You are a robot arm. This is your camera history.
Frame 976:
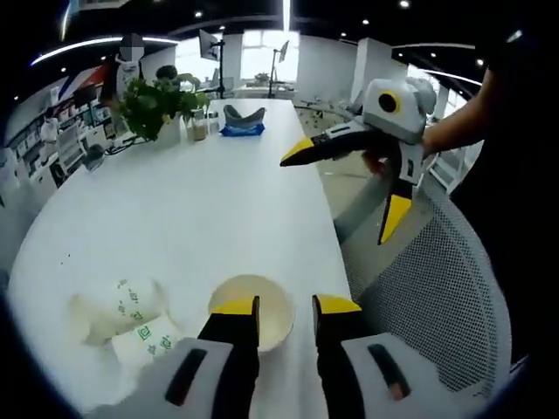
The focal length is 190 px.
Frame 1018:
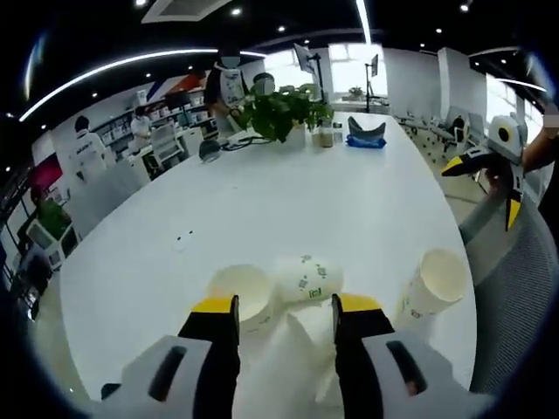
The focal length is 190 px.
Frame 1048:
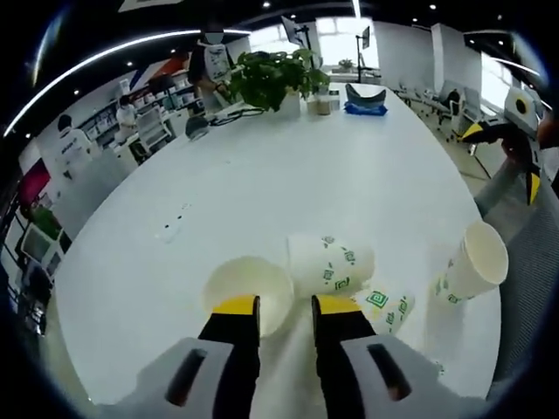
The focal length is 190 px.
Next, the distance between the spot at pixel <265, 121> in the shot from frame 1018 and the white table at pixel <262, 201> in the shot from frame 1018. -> I get 0.391 m.
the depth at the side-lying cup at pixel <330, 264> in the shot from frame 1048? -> Close to 0.156 m.
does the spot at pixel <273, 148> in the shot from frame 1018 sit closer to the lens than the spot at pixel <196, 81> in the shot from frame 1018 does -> yes
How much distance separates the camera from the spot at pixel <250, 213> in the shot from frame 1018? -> 0.428 m from the camera.
